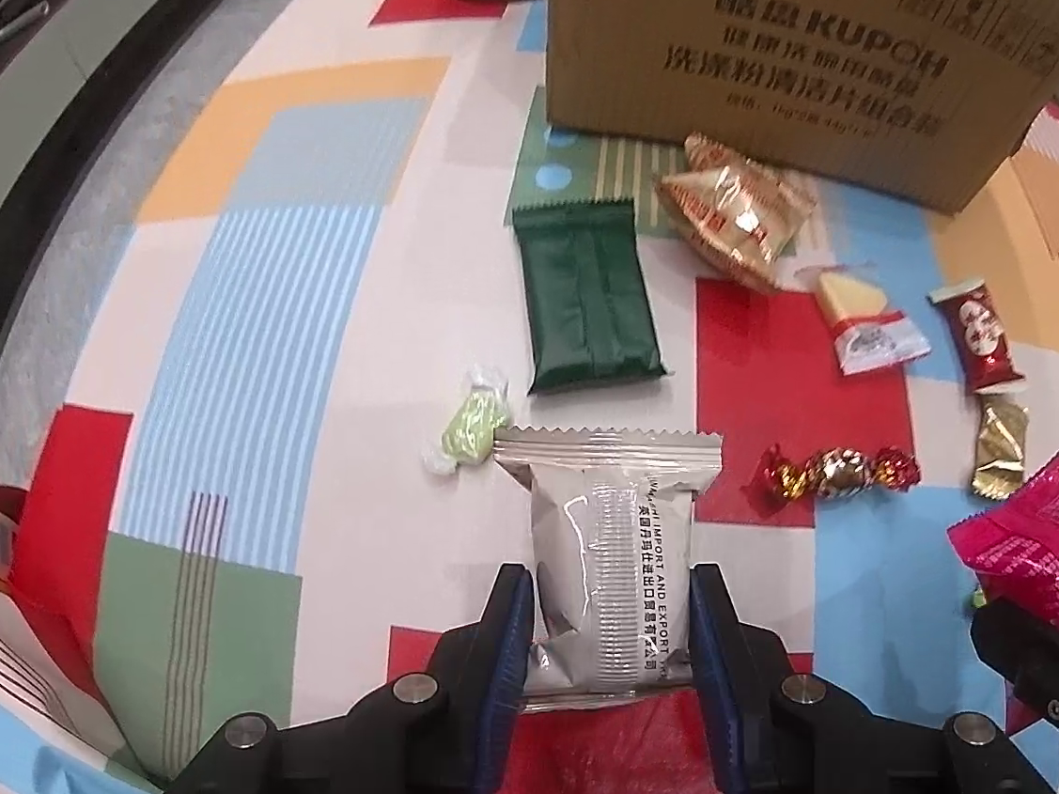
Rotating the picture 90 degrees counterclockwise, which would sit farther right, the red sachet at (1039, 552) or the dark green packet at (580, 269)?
The red sachet.
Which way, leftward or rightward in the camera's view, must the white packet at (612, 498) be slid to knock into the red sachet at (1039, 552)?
Rightward.
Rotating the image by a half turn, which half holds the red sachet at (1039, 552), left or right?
Left.
